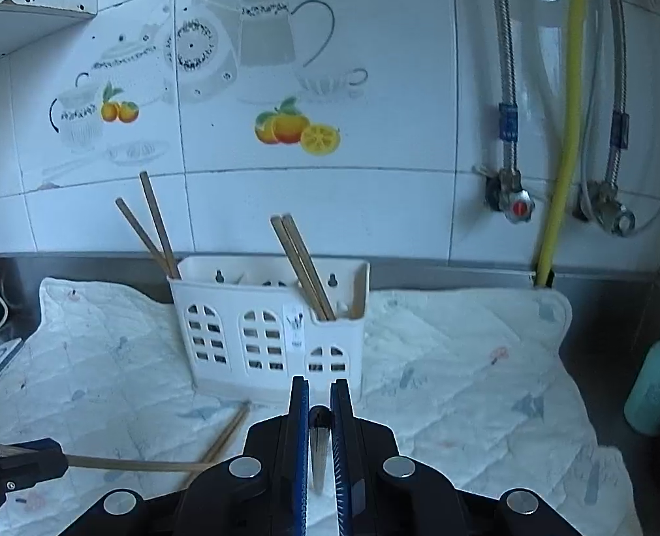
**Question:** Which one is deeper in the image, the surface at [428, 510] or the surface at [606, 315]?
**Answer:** surface at [606, 315]

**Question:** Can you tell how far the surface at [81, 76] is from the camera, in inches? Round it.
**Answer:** 17

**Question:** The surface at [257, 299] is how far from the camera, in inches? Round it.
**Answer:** 14

